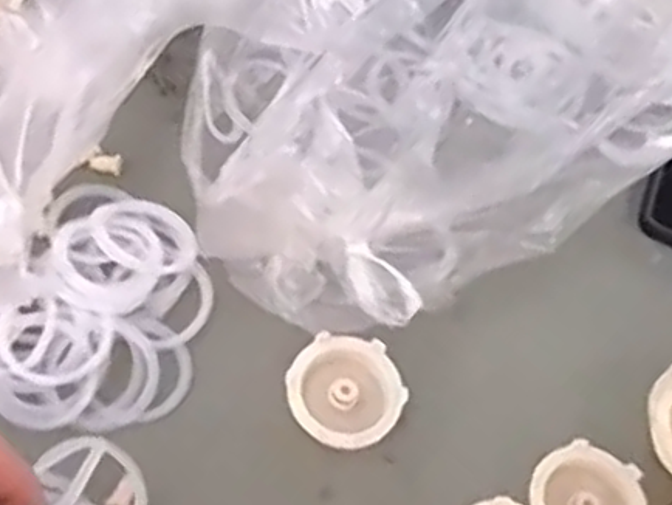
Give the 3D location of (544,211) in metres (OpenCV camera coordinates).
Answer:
(0.107, -0.021, 0.515)

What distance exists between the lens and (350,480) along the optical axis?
47.1 cm

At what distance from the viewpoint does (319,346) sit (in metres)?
0.48

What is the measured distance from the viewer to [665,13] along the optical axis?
0.52 m

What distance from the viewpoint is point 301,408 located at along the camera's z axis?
469 mm

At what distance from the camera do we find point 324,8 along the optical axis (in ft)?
1.54

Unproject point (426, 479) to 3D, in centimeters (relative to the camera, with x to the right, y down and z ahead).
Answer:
(4.2, 10.8, 47.6)

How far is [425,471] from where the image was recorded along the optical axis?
477mm

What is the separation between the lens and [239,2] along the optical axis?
513mm

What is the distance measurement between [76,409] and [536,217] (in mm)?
249

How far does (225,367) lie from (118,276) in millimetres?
69

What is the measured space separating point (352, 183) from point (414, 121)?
52 mm

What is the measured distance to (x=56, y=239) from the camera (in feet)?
1.59

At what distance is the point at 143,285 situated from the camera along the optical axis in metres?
0.48

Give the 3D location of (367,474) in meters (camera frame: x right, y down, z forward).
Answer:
(0.014, 0.105, 0.474)

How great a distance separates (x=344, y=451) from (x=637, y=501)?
13.6 cm
